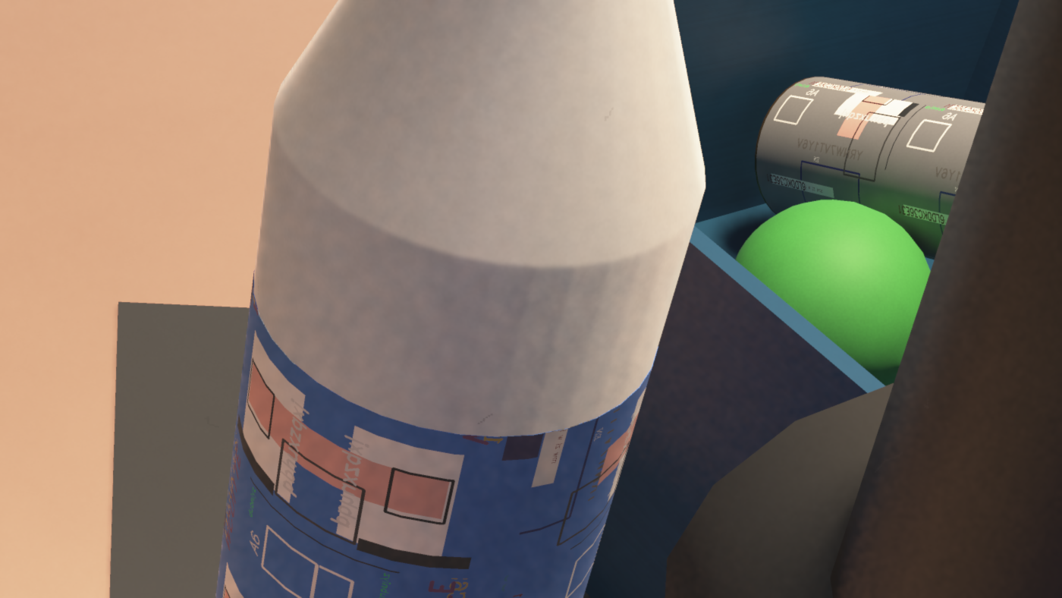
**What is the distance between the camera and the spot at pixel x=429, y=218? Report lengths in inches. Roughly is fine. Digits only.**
10

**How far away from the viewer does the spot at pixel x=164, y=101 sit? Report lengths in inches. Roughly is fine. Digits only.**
25

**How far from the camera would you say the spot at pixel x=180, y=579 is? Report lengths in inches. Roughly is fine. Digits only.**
18

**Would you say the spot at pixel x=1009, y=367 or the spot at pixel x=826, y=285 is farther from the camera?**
spot at pixel x=826, y=285

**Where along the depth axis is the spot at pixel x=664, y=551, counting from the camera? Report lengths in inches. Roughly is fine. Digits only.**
17

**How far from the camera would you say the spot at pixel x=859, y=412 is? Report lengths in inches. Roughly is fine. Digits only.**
10

